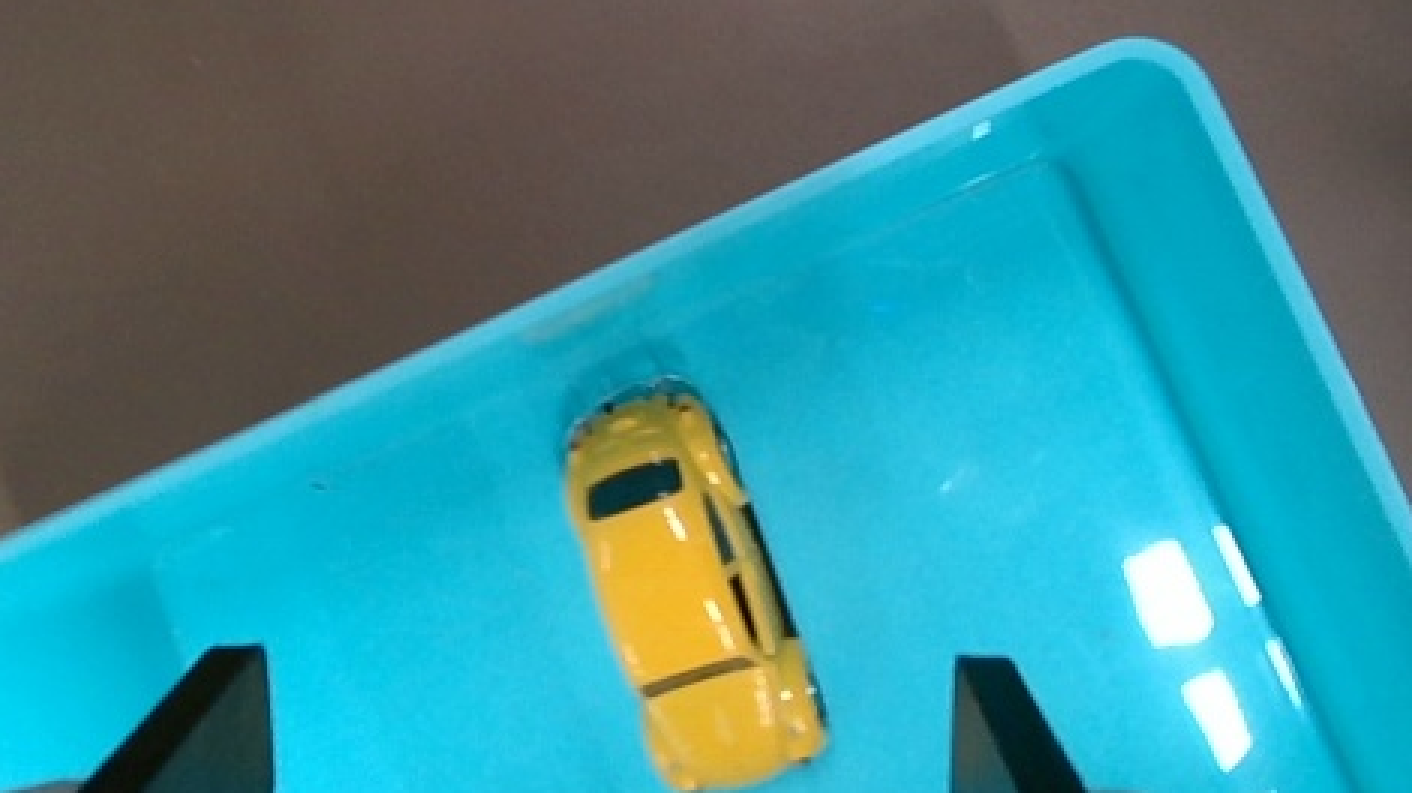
* **the car at (x=692, y=590) span (m):** 0.106
* **the car at (x=692, y=590) width (m):** 0.046
* **depth to the bin at (x=1293, y=346) (m):** 0.216
* **the car at (x=692, y=590) depth estimate (m):** 0.296
